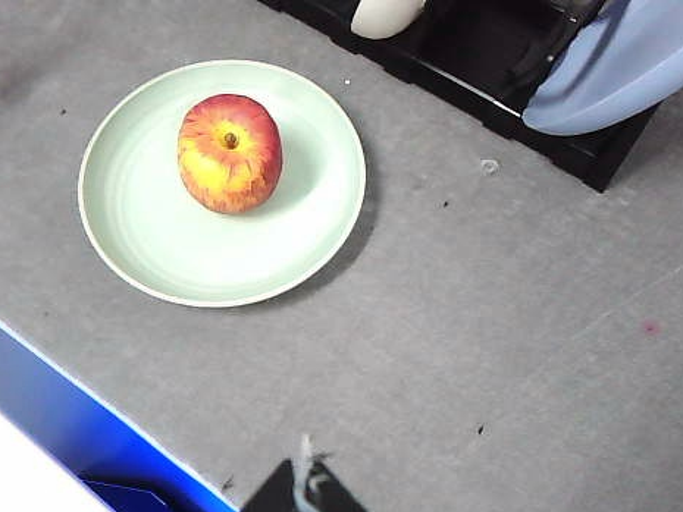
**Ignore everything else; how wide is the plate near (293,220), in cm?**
It measures about 19.8 cm.

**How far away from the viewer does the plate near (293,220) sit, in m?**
The depth is 0.466 m.

